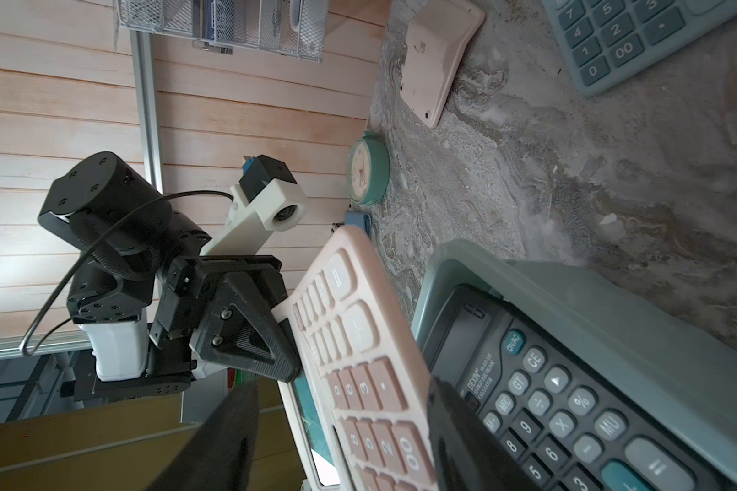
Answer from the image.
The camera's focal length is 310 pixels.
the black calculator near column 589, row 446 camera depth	173 millimetres
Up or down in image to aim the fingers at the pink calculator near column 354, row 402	Down
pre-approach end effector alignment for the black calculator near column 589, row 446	137 millimetres to the right and 95 millimetres down
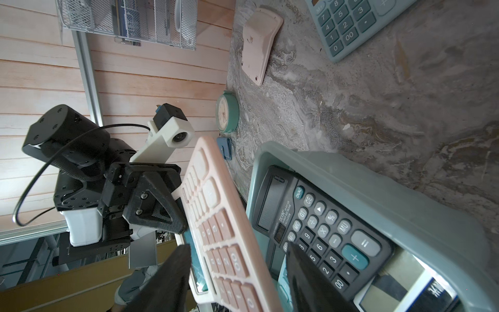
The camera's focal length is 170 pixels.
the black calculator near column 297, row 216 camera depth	229 millimetres
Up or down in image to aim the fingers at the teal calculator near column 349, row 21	Up
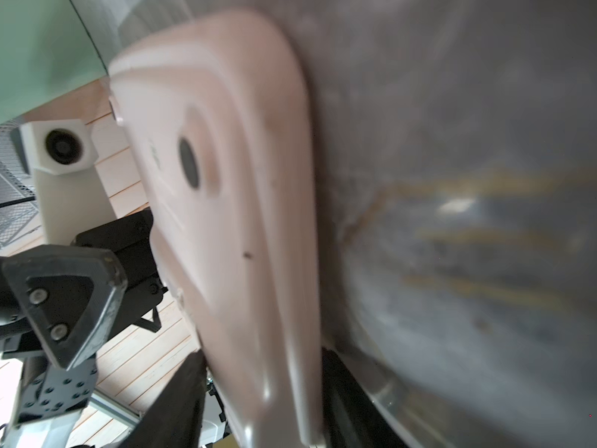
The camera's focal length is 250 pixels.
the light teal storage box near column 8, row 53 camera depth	172 millimetres
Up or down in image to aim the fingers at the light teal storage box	Up
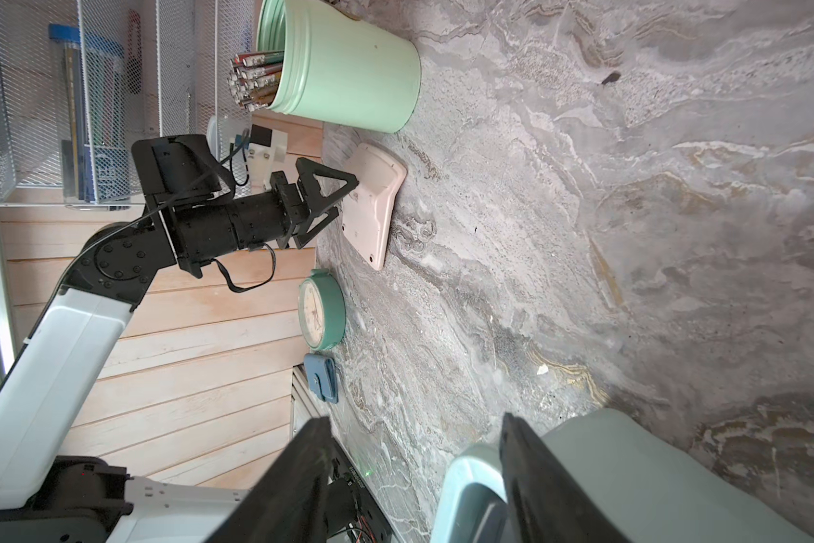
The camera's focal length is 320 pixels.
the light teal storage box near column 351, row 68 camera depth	329 millimetres
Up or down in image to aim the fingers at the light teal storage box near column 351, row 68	Up
